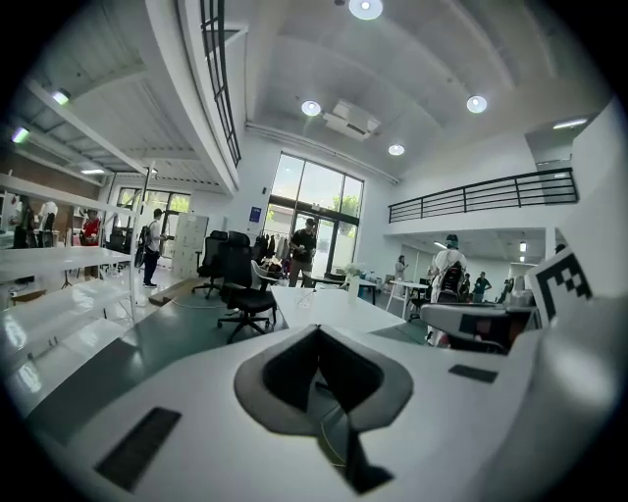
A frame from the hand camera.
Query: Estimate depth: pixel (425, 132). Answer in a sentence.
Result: The estimated depth of pixel (425, 132) from the camera is 3581 millimeters.
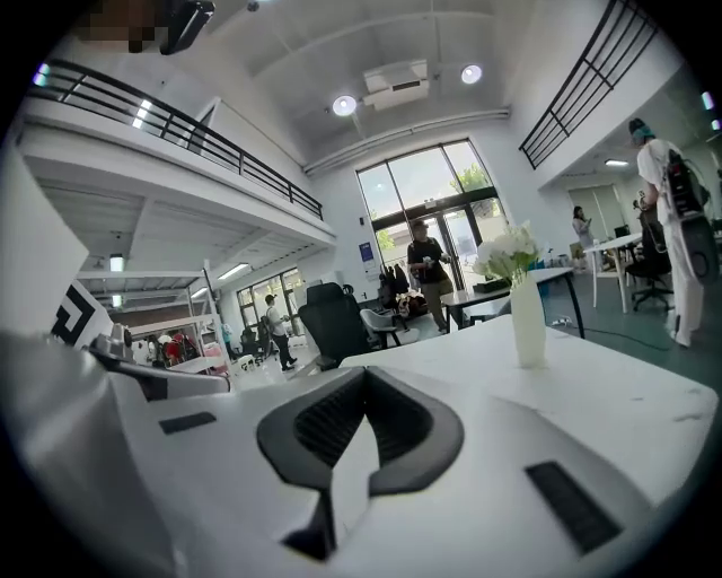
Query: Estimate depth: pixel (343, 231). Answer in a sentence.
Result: The estimated depth of pixel (343, 231) from the camera is 4420 millimeters.
